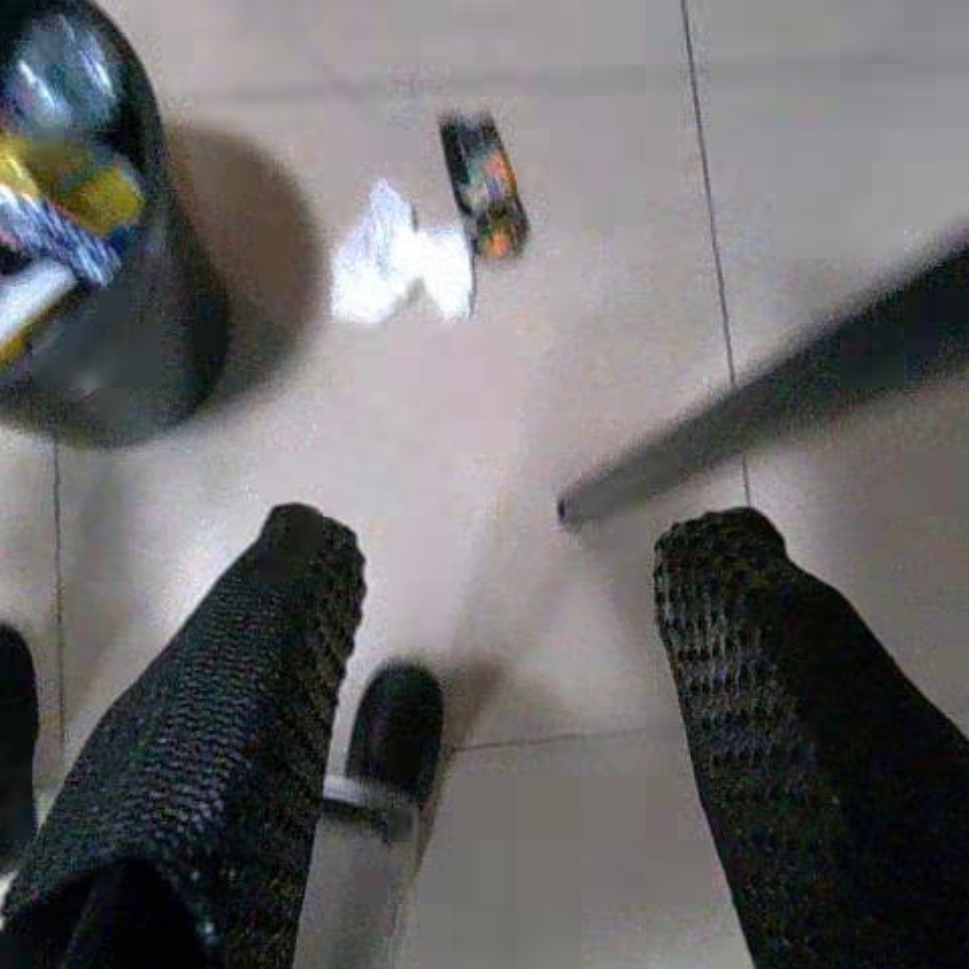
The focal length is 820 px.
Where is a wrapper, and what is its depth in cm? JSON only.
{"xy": [487, 186], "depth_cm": 63.3}
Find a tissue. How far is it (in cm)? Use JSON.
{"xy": [396, 263], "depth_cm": 63.4}
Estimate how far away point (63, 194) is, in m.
0.466
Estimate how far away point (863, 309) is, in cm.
15.2
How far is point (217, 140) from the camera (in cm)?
64.7
